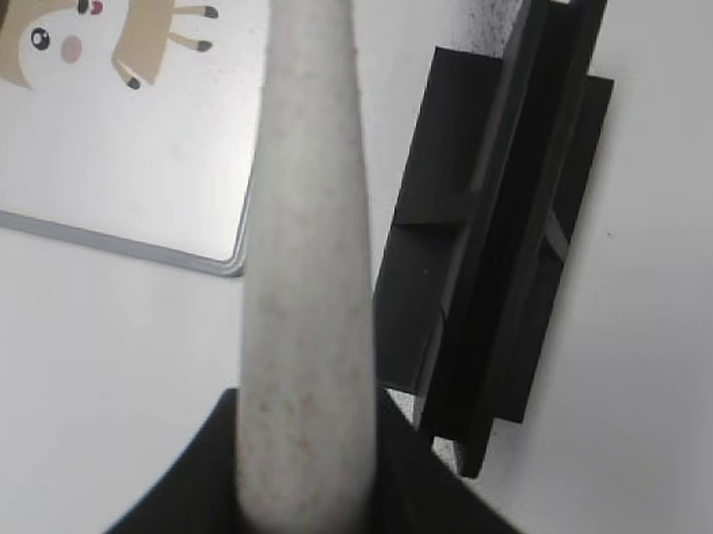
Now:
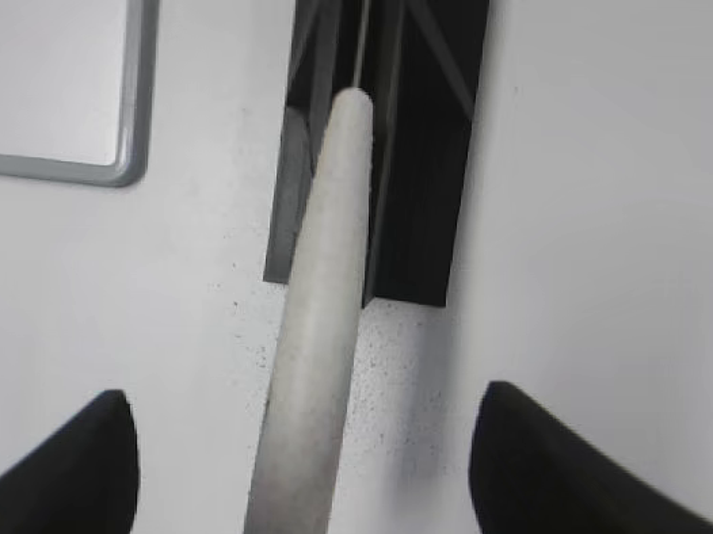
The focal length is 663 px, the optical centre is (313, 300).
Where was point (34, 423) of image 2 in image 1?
[130, 483]
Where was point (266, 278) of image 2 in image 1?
hidden
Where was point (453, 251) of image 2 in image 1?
[538, 364]
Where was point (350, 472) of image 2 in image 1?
out of view
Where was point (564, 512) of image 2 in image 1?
on the gripper
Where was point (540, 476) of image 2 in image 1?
on the gripper
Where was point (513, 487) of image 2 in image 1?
on the gripper
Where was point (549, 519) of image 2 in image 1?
on the gripper
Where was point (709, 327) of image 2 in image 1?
out of view
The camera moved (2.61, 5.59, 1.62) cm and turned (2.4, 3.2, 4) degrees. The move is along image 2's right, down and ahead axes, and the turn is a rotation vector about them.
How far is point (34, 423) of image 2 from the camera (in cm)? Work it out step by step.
In image 1: (130, 483)
Lens distortion: small
Without the rotation = (130, 483) rotated by (-2.4, -3.2, -4) degrees = (102, 531)
Parallax in y = 531 - 423 = 108 px
Pixels from centre = 531 - 300 = 231 px
Depth = (focal length * move down - pixels from centre * move ahead) / parallax = (663 * 5.59 - 231 * 1.62) / 108 = (3706.17 - 374.22) / 108 = 3331.95 / 108 = 30.9 cm
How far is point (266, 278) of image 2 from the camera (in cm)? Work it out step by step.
In image 1: hidden, so can't triangulate
Depth by eye: about 29.4 cm
